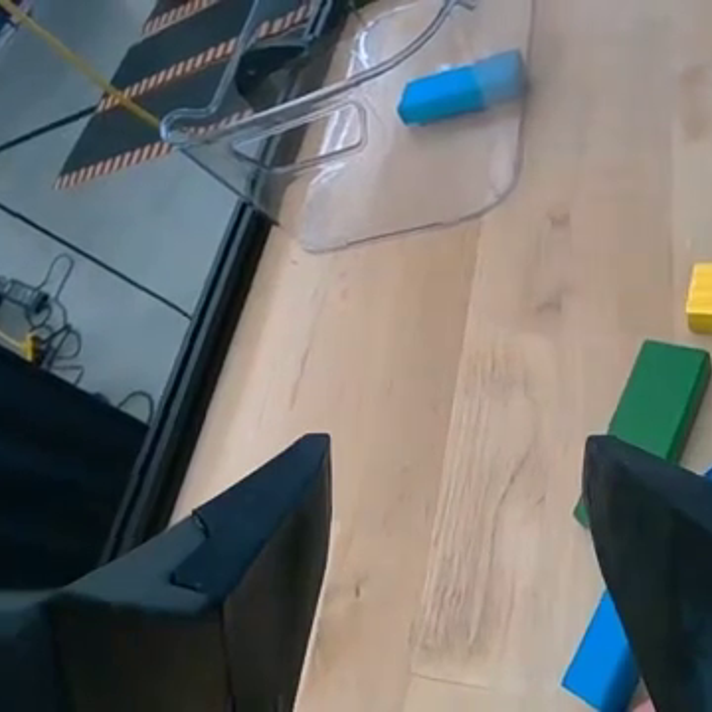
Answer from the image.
To be level with the green bar at (665, 386), the gripper must still advance 12.0 centimetres.
To line the gripper up with the green bar at (665, 386), it needs to move 8.6 centimetres right.
